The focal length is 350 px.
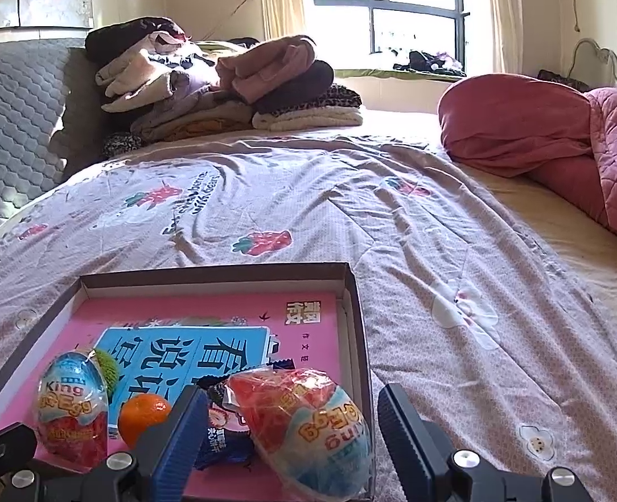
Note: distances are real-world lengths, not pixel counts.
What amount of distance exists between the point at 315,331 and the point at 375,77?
2.703 m

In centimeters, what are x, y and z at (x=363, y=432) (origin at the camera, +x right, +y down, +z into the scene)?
(2.5, 7.8, 13.6)

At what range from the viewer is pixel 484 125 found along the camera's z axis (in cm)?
67.1

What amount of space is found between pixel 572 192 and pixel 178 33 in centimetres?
143.7

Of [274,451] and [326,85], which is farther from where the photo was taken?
[326,85]

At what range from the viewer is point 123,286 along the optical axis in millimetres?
338

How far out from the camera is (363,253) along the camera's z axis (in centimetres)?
39.5

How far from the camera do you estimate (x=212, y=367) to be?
0.249 metres

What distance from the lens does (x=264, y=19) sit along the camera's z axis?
7.128 feet

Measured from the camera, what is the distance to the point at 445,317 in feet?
0.919

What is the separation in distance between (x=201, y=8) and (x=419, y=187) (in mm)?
2584

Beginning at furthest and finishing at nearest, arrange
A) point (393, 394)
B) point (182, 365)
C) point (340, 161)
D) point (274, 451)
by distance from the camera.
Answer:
point (340, 161) → point (182, 365) → point (274, 451) → point (393, 394)

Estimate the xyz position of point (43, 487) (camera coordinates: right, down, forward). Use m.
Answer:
(-0.065, 0.055, 0.052)

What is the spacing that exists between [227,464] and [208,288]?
0.629 ft

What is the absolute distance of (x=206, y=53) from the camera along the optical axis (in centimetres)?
145.0

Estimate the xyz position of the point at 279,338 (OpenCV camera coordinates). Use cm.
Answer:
(-2.4, 7.1, 27.6)

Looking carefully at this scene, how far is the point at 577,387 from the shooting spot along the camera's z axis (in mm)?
189

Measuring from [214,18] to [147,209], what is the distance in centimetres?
241.8

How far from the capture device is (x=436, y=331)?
275 mm

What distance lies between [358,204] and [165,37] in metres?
1.202

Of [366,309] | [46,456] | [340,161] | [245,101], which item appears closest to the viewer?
[46,456]

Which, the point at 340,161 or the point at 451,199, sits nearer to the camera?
the point at 451,199

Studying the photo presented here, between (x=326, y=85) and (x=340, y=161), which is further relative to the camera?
(x=326, y=85)
